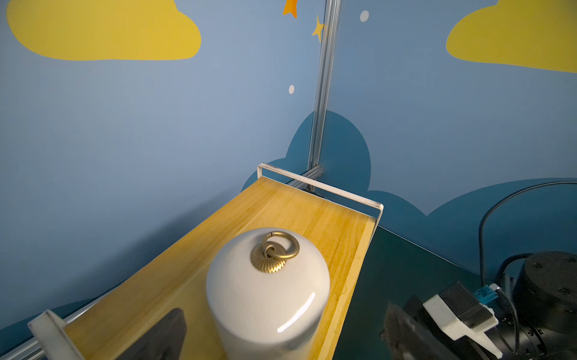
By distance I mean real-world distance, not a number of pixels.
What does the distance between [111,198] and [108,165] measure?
6.3 cm

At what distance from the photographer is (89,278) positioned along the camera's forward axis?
1.379 ft

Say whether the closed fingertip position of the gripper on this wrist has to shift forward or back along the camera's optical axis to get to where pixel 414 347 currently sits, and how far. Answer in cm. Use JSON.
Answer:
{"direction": "back", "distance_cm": 2.3}

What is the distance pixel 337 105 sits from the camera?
76.0 centimetres

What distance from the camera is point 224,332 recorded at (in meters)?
0.11

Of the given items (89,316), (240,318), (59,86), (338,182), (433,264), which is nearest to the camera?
(240,318)

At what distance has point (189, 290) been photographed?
19.7cm

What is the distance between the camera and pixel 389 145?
0.70 meters

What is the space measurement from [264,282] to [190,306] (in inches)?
4.59

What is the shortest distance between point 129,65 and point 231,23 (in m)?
0.23

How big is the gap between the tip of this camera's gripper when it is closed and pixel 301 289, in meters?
0.02

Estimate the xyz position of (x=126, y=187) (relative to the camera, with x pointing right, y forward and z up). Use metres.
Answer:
(-0.321, 0.407, 0.012)

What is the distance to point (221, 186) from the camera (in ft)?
1.93

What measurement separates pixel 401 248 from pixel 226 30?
0.77 m

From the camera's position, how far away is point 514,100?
491 millimetres

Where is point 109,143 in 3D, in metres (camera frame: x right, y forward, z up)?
(-0.313, 0.360, 0.084)

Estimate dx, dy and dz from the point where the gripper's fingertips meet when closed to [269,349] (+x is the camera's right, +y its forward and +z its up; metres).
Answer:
(-0.008, 0.008, -0.024)

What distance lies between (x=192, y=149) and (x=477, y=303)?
0.54 metres

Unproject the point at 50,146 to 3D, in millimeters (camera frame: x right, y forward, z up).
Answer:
(-353, 303, 68)

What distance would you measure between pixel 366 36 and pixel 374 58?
0.07 meters

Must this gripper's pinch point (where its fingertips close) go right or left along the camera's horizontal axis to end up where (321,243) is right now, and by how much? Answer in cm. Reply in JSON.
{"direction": "right", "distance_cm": 4.4}

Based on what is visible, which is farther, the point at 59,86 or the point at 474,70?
the point at 474,70

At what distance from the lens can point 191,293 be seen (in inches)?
7.63

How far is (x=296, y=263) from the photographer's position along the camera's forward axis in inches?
4.75

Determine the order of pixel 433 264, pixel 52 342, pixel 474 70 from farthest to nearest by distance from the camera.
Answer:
pixel 433 264
pixel 474 70
pixel 52 342

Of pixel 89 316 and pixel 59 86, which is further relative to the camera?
pixel 59 86

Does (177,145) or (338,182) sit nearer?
(177,145)
